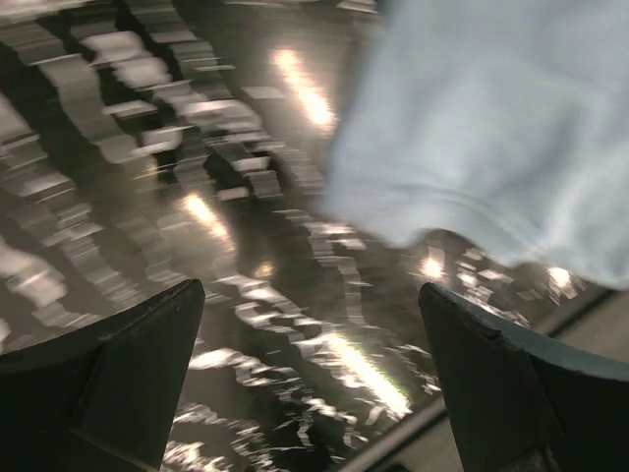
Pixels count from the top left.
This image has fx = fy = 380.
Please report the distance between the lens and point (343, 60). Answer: 21.0 centimeters.
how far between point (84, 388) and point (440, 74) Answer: 20.7 centimeters.
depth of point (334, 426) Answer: 33.1 centimeters.
